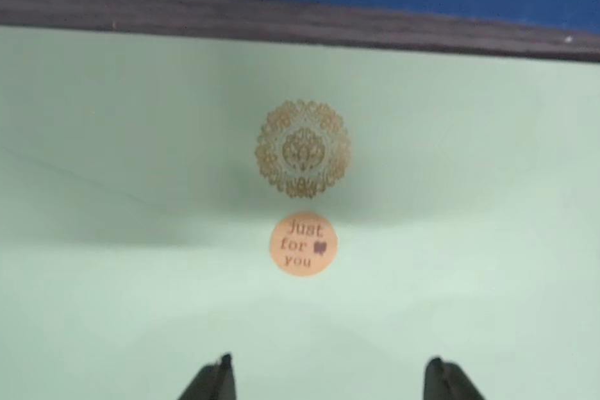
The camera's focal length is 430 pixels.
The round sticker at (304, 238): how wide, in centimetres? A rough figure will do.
Around 2 cm
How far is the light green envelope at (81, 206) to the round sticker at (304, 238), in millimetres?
Around 62 mm
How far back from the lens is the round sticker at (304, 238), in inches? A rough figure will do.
Around 5 in
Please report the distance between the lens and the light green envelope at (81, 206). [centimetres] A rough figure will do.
Around 12 cm
